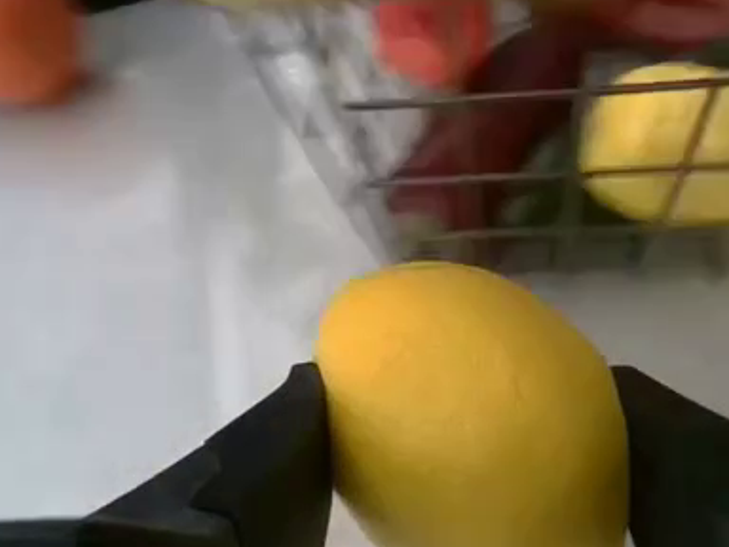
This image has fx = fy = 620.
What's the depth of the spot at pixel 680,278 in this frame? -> ~0.185 m
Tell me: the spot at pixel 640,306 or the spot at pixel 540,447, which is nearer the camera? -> the spot at pixel 540,447
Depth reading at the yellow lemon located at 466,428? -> ~0.081 m
